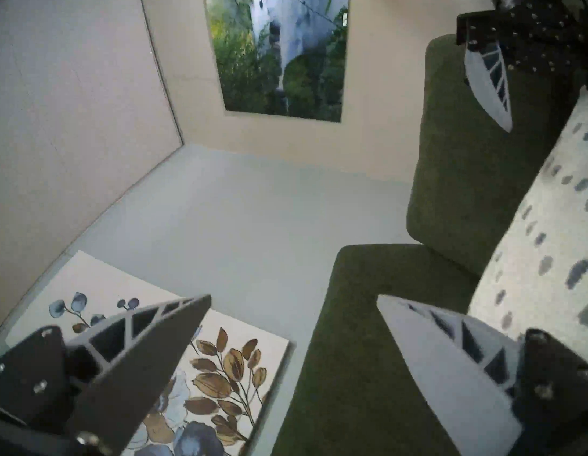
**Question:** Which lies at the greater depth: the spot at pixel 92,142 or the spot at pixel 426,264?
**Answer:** spot at pixel 92,142

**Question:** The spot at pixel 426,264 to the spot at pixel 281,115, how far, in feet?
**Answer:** 4.4

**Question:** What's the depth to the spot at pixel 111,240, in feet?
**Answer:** 4.4

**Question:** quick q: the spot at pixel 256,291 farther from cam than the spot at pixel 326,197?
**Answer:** no

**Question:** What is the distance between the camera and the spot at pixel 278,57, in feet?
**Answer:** 4.6

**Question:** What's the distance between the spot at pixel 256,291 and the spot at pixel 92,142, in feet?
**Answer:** 4.3

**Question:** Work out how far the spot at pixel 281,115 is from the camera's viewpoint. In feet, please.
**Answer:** 5.4

